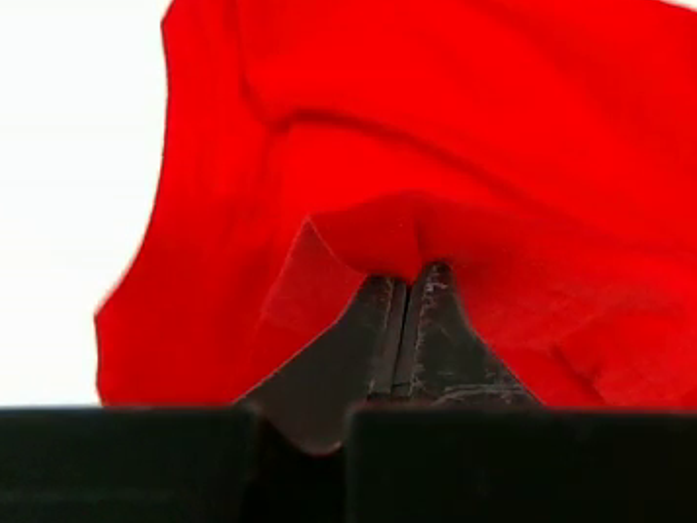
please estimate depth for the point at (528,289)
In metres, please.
0.285 m

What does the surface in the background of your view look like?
It is a plain, bright white surface.

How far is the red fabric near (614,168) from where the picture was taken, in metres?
0.305 m

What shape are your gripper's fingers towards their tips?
They taper, getting narrower towards the tips.

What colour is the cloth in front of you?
The cloth is bright red.

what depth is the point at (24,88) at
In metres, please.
0.337 m

